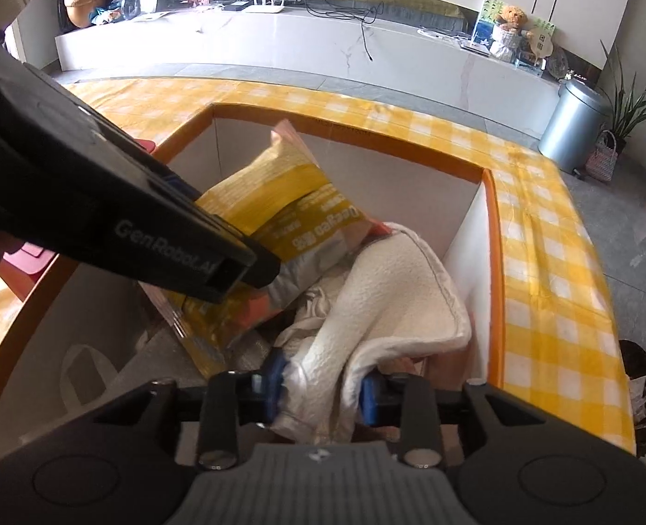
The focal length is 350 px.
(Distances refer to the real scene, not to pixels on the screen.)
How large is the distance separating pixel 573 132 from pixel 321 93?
51.30 inches

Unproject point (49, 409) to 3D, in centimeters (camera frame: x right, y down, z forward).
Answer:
(-15.2, 7.9, 13.5)

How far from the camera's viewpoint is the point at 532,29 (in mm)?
1181

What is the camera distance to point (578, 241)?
36.8 centimetres

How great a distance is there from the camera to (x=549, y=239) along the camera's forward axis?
363mm

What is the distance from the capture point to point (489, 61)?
49.72 inches

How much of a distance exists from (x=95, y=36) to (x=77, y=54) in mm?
263

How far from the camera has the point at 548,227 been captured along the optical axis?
37.6 centimetres

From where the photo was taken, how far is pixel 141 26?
1472 mm

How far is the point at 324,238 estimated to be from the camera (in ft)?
0.57

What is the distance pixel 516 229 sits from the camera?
366mm

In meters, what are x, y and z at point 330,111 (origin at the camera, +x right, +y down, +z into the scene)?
(0.012, -0.227, 0.490)

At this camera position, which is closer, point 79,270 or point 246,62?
point 79,270

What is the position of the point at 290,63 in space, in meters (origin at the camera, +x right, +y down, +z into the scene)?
(-0.161, -1.001, 1.539)

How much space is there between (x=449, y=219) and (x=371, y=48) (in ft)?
4.88

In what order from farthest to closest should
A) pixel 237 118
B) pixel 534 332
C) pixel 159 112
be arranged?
pixel 159 112 → pixel 534 332 → pixel 237 118

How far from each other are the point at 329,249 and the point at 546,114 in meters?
1.75

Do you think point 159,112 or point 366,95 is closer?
point 159,112

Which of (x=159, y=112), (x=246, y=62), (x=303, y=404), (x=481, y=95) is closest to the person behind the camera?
(x=303, y=404)

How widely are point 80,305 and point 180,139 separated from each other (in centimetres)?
12.8

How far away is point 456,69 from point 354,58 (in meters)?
0.48

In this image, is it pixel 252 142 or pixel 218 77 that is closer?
pixel 252 142

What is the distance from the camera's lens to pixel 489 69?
129.3 centimetres
